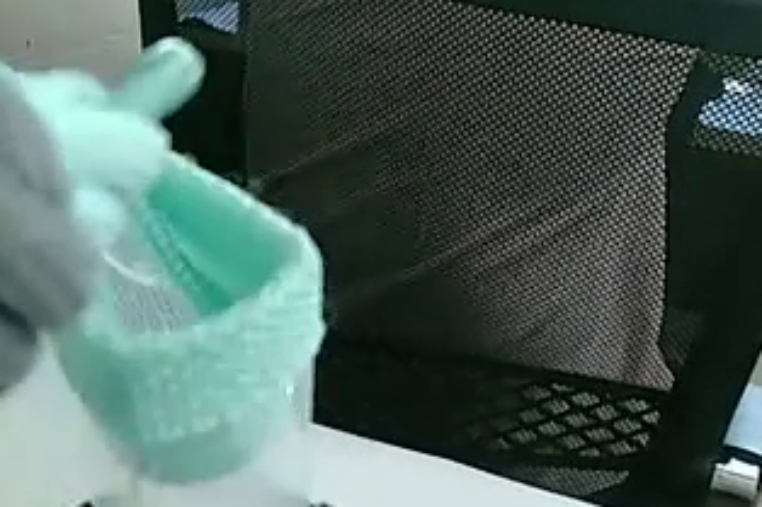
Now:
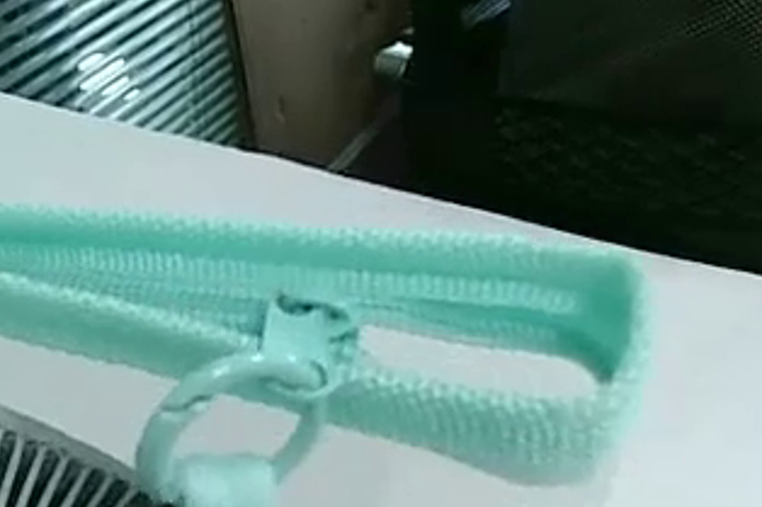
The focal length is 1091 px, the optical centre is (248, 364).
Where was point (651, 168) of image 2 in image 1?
[364, 392]
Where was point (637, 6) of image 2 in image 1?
[356, 245]
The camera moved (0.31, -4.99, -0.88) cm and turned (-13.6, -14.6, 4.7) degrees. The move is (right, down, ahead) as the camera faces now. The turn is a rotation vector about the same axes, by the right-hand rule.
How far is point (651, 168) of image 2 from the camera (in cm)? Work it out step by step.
In image 1: (364, 392)
Lens distortion: small
With the camera's turn undone = (364, 392) rotated by (13.6, 14.6, -4.7) degrees = (658, 99)
Disparity in y = 99 - 168 = -69 px
Pixels from centre = 99 - 364 = -265 px
Depth = (focal length * move down - pixels from centre * move ahead) / disparity = (1091 * (-4.99) - (-265) * (-0.88)) / (-69) = (-5444.09 - 233.2) / (-69) = -5677.29 / (-69) = 82.3 cm
